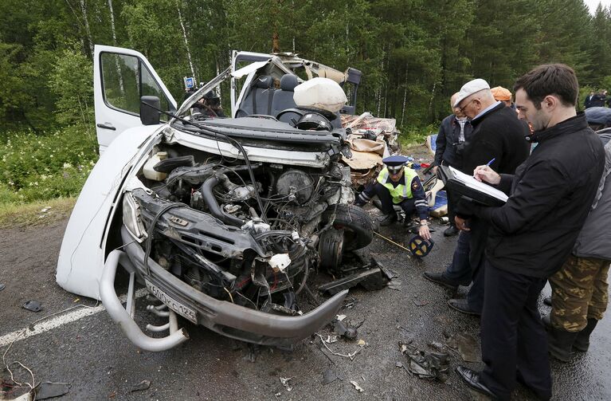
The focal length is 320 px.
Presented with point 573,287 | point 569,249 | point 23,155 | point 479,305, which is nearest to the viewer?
point 569,249

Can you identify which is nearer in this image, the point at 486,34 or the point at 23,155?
the point at 23,155

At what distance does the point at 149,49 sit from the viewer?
13062 millimetres

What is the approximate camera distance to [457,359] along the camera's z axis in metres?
2.31

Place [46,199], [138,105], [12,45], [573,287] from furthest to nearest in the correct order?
[12,45] → [46,199] → [138,105] → [573,287]

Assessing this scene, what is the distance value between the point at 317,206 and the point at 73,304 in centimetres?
217

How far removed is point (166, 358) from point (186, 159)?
1.51 metres

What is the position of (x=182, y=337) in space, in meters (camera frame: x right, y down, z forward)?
(-0.72, 0.79, 1.84)

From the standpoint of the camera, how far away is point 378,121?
8.09 meters

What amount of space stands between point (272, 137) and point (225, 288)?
122 cm

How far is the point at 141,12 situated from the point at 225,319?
13758mm

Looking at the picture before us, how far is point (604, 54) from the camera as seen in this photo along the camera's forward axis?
34.0m

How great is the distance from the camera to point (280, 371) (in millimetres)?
2094

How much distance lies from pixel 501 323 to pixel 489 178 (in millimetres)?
900

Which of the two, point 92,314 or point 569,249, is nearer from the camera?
point 569,249

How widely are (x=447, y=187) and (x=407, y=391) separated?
1333mm

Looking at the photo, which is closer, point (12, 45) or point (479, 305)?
point (479, 305)

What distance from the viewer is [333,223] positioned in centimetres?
311

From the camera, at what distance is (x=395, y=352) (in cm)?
231

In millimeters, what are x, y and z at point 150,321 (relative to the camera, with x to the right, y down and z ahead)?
(-1205, 939, 2457)

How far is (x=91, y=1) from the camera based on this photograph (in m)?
13.1

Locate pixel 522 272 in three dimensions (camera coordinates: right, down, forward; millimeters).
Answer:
(1182, 390, 1722)

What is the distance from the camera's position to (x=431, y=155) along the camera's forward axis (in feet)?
29.3
